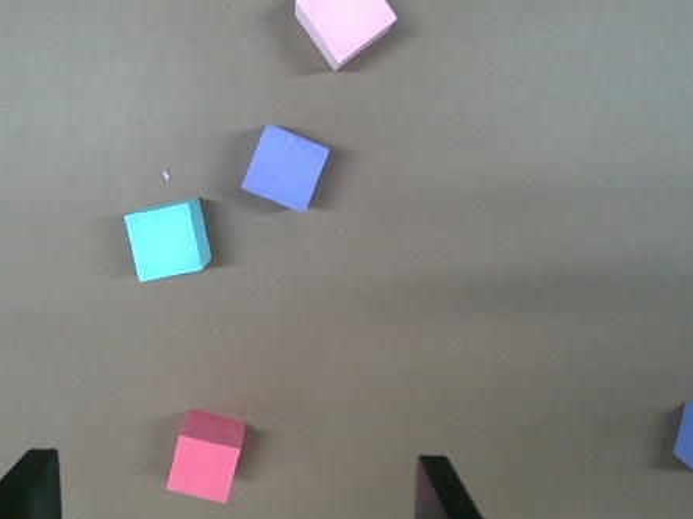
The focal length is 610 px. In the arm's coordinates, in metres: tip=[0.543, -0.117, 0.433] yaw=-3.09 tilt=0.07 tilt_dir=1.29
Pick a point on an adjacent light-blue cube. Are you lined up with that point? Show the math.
Adjacent light-blue cube: at (288, 163)
Spot straight below the gripper: (277, 250)
Error right in the image ≈ 0.012 m
Error up in the image ≈ 0.085 m
Image right, in the arm's axes = (cos(yaw), sin(yaw)) = (cos(-3.09), sin(-3.09)) = (-0.999, -0.052)
Image up, in the arm's axes = (-sin(yaw), cos(yaw)) = (0.052, -0.999)
Move = error right × image right + error up × image up = 0.012 × (-0.999, -0.052) + 0.085 × (0.052, -0.999) = (-0.008, -0.086) m
Target = tip + move = (0.543, -0.117) + (-0.008, -0.086) = (0.535, -0.203) m
Length of the move = √((-0.008)² + (-0.086)²) = 0.086 m
Lined up (within 0.02 m)? 0.086 ≥ 0.02, so no
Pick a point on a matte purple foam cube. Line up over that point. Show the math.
Matte purple foam cube: at (343, 11)
Spot straight below the gripper: (277, 250)
Error right in the image ≈ 0.061 m
Error up in the image ≈ 0.208 m
Image right, in the arm's axes = (cos(yaw), sin(yaw)) = (cos(-3.09), sin(-3.09)) = (-0.999, -0.052)
Image up, in the arm's axes = (-sin(yaw), cos(yaw)) = (0.052, -0.999)
Move = error right × image right + error up × image up = 0.061 × (-0.999, -0.052) + 0.208 × (0.052, -0.999) = (-0.050, -0.211) m
Target = tip + move = (0.543, -0.117) + (-0.050, -0.211) = (0.493, -0.328) m
Length of the move = √((-0.050)² + (-0.211)²) = 0.217 m
Lined up already (within 0.02 m)? 0.217 ≥ 0.02, so no
